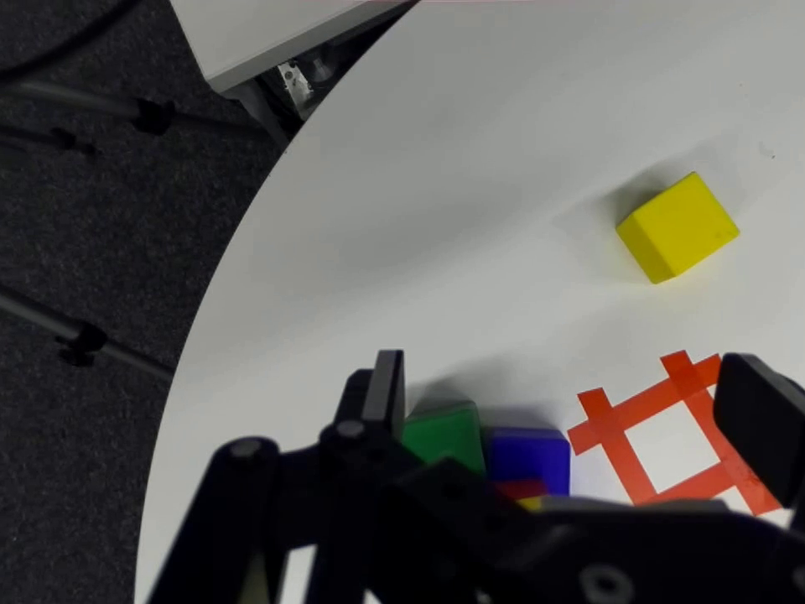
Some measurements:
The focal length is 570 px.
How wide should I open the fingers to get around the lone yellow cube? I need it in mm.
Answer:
65 millimetres
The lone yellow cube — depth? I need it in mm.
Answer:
362 millimetres
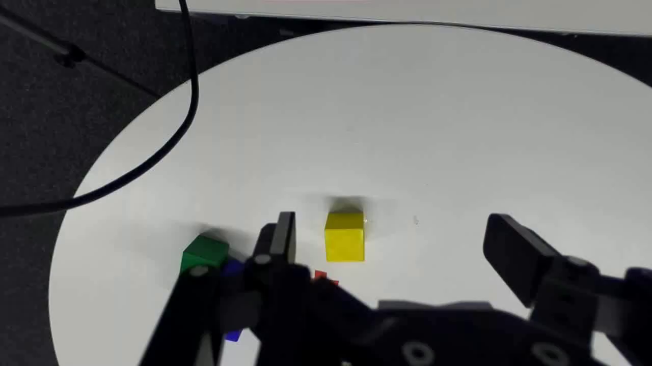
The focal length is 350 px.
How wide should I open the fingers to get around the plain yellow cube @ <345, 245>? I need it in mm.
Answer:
49 millimetres
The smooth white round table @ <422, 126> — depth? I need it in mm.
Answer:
436 millimetres
